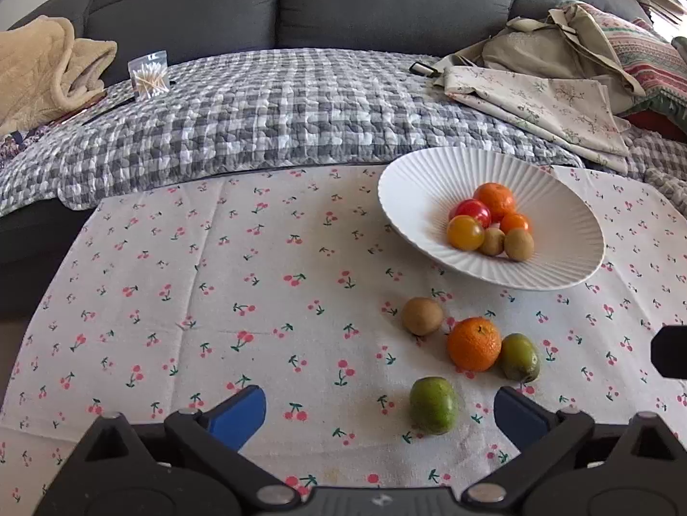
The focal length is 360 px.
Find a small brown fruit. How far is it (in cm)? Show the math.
Location: (421, 316)
Opposite edges: (404, 305), (439, 327)
Span in pixels = √((439 − 404)² + (327 − 305)²) = 41 px
Real span ≈ 2.8 cm
Distance = focal length × real span ÷ span in pixels = 360 × 2.8 ÷ 41 = 24.6 cm
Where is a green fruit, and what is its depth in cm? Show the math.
Location: (434, 407)
Opposite edges: (432, 376), (436, 434)
Span in pixels = √((436 − 432)² + (434 − 376)²) = 58 px
Real span ≈ 3.5 cm
Distance = focal length × real span ÷ span in pixels = 360 × 3.5 ÷ 58 = 21.7 cm
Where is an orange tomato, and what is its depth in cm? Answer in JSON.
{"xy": [499, 198], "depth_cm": 31.4}
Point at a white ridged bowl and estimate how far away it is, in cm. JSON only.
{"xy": [424, 183], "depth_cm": 34.2}
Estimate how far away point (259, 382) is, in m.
0.226
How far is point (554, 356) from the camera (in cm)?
24.9
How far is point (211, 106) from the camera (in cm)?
37.7
